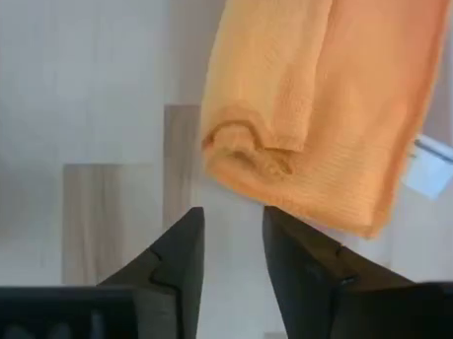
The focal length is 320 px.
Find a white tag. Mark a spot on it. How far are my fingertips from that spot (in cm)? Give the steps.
Where the fingertips would meet: pixel (233, 217), depth ≈ 10.9 cm
White tag: pixel (433, 167), depth ≈ 14.3 cm
Ahead = object depth − fingertip depth = 14.3 − 10.9 = 3.4 cm
Right of the fingertips ≈ 9.4 cm
Down from the fingertips ≈ -1.7 cm
Distance = √(ahead² + right² + down²) = √(3.4² + 9.4² + (-1.7)²) = 10.1 cm
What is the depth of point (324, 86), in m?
0.136
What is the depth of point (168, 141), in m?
0.138
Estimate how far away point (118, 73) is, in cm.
13.8
